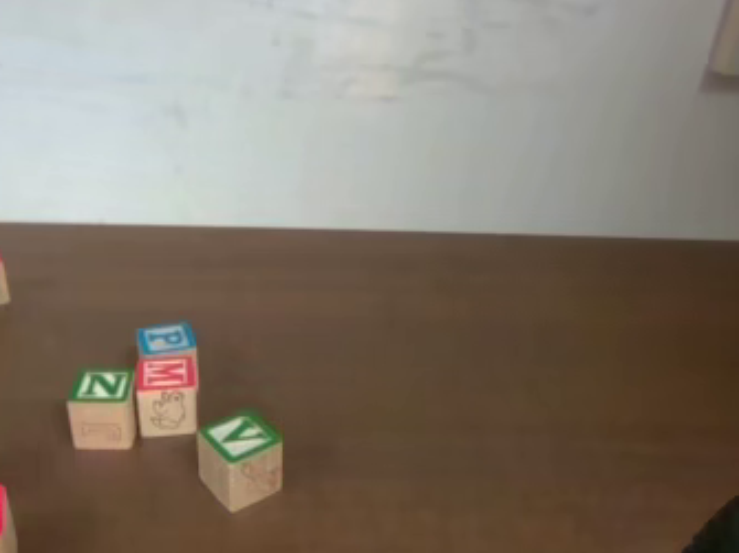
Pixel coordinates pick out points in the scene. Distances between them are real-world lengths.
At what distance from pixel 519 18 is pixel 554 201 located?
0.156m

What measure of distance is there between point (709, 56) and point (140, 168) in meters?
0.460

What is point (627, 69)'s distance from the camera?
597 mm

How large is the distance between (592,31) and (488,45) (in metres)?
0.078

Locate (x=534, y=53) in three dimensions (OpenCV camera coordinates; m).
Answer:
(0.126, -0.172, 0.584)

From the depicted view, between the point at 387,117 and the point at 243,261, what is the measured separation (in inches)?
6.48

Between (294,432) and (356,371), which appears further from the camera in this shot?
(356,371)

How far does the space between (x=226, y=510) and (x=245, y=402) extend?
8.5 cm

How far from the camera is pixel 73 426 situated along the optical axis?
34.4 centimetres

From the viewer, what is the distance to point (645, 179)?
641mm

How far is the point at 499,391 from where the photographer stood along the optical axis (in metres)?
0.436

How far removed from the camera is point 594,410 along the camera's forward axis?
426 mm

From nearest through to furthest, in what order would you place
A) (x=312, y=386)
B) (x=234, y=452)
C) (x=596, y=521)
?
(x=234, y=452) < (x=596, y=521) < (x=312, y=386)

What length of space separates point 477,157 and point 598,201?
11.6cm

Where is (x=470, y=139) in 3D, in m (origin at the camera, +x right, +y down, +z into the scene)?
(0.081, -0.111, 0.610)

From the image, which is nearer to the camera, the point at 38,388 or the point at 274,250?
the point at 38,388

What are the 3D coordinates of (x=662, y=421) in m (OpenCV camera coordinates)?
(0.163, 0.083, 0.421)

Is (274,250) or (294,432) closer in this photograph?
(294,432)

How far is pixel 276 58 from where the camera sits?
0.563 metres

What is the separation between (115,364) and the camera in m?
0.422

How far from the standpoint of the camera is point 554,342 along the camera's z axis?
49.2 cm

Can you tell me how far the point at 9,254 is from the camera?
0.545 m

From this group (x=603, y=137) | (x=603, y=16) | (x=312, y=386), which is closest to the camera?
(x=312, y=386)
